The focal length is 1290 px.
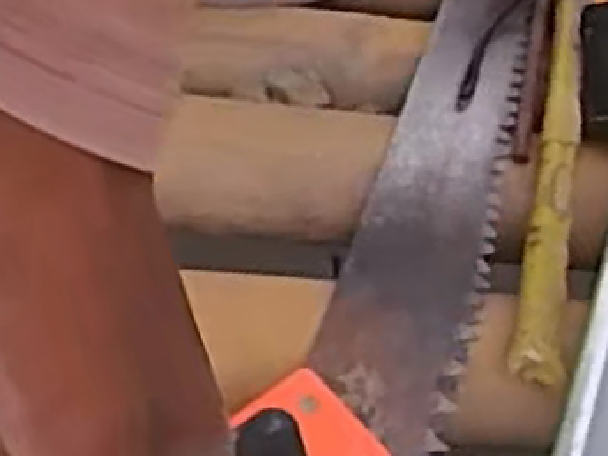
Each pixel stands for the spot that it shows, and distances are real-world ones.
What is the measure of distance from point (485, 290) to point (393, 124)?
0.111 metres

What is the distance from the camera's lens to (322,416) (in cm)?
57.5

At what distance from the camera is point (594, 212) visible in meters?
0.630

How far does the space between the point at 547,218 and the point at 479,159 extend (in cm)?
5.5

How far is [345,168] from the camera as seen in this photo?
685 mm

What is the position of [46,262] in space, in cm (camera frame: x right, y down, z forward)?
(-5.7, 0.8, 29.8)

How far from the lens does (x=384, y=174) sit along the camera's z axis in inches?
26.12

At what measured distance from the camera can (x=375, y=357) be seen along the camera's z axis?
0.601 meters

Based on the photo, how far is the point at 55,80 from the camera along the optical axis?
299 mm

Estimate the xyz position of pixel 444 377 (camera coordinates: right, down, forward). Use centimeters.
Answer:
(6.6, 6.9, 59.7)

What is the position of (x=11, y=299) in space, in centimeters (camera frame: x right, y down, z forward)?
(-6.5, 1.6, 29.9)

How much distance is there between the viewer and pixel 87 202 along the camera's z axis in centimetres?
29.9

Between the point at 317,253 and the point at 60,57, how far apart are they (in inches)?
14.58

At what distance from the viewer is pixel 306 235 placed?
2.201ft

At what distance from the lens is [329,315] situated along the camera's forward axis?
0.614m
